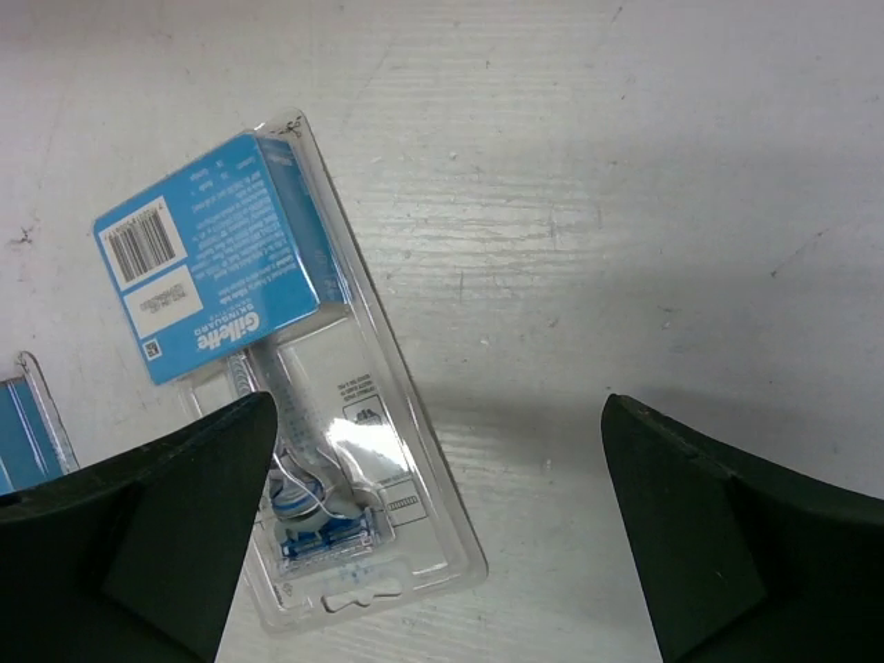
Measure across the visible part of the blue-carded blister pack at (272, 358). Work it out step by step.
Physical size ≈ 18.7 cm
Opposite edges: (192, 162), (375, 609)
Apparent size = √((375 - 192)² + (609 - 162)²) = 483 px
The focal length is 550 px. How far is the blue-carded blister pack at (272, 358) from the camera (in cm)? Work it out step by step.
Distance from the camera = focal length · physical size / apparent size = 550 · 18.7 / 483 = 21.3 cm
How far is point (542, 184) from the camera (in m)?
0.19
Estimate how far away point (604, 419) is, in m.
0.15
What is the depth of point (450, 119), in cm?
19.6
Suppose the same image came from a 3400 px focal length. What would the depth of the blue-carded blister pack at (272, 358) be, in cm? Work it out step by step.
Distance from the camera = focal length · physical size / apparent size = 3400 · 18.7 / 483 = 131.6 cm
